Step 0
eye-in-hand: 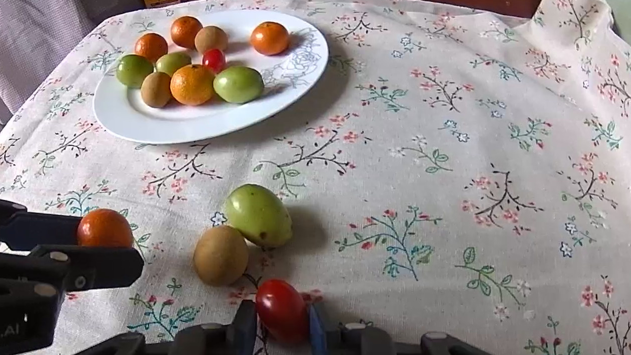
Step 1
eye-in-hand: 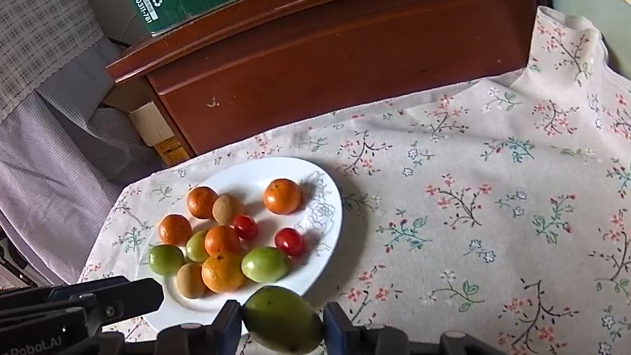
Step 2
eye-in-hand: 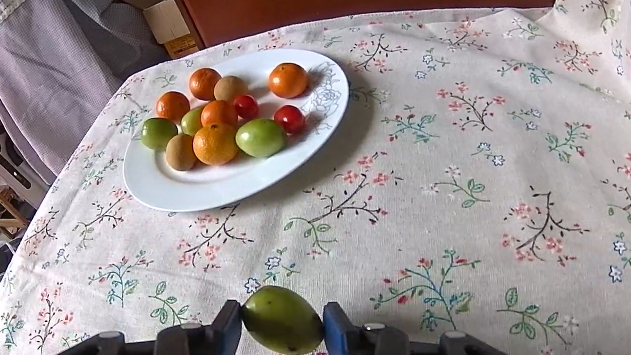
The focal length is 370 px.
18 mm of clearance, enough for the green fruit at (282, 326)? No
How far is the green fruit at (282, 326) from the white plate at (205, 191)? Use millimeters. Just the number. 150
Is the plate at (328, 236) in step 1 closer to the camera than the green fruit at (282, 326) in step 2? No
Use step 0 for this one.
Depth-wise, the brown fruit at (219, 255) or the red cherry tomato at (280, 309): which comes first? red cherry tomato
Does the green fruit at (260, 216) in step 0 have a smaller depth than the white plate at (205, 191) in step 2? Yes
